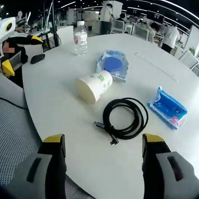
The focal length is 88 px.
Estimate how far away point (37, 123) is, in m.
0.178
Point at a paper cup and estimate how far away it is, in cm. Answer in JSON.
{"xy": [93, 86], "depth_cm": 19.3}
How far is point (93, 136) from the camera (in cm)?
17.8
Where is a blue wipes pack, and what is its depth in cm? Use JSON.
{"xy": [168, 108], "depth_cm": 21.8}
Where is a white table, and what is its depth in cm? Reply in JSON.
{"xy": [168, 63], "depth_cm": 47.6}
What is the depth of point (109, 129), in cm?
17.8
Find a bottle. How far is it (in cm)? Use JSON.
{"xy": [81, 37], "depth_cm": 30.8}
